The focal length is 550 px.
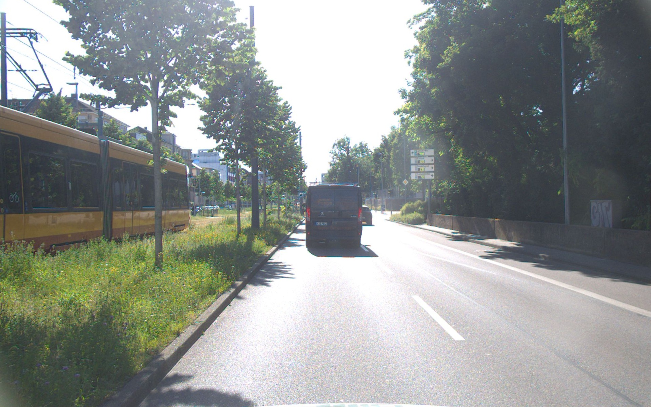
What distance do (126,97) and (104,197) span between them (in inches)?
295

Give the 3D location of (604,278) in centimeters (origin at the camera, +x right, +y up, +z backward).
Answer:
(570, -156, -1142)

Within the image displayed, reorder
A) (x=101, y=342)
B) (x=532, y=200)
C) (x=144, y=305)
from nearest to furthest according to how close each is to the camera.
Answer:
(x=101, y=342) → (x=144, y=305) → (x=532, y=200)

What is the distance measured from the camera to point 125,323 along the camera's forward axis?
18.7 ft

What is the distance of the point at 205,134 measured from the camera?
19660 millimetres

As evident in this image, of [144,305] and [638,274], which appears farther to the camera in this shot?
[638,274]

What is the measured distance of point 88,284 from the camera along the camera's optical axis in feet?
26.1

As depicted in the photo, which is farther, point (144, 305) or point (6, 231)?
point (6, 231)

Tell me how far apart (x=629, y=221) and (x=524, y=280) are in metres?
5.79

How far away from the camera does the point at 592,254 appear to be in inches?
603

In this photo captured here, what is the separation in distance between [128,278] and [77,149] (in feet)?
23.5

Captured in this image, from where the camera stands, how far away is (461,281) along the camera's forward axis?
36.0ft

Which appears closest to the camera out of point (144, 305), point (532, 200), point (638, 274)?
point (144, 305)

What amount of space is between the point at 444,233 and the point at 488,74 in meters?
9.52

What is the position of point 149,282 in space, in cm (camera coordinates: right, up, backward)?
(-275, -120, -831)

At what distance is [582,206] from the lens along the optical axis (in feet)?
65.7

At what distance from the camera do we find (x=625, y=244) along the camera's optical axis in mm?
13683

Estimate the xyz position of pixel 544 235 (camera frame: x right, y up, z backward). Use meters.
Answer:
(7.26, -1.13, -18.63)

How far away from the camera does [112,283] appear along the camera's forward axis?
8.78 m

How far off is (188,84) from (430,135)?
96.5 feet

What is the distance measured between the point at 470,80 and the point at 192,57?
14264 millimetres

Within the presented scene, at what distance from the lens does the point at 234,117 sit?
19.0 m

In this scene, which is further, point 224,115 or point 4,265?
point 224,115
